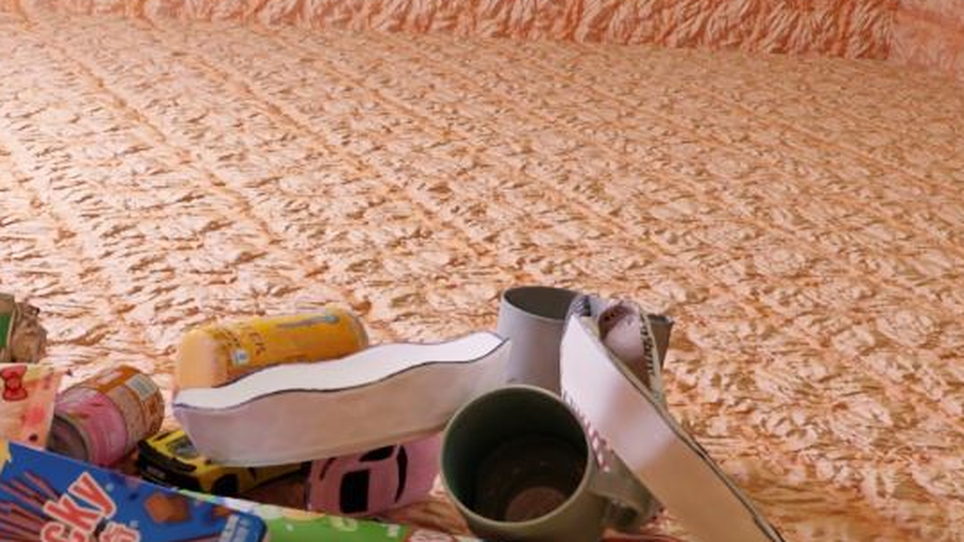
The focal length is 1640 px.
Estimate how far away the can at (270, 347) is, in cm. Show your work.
Endpoints: (175, 363), (363, 324)
True size ≈ 14.2 cm
Size in the image = sqrt((363 - 175)^2 + (363 - 324)^2) = 192 px
Distance = focal length * true size / size in the image = 1640 * 14.2 / 192 = 121.3 cm
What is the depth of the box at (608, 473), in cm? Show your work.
Endpoints: (611, 300), (619, 532)
True size ≈ 15.3 cm
Size in the image = sqrt((619 - 611)^2 + (532 - 300)^2) = 232 px
Distance = focal length * true size / size in the image = 1640 * 15.3 / 232 = 108.2 cm
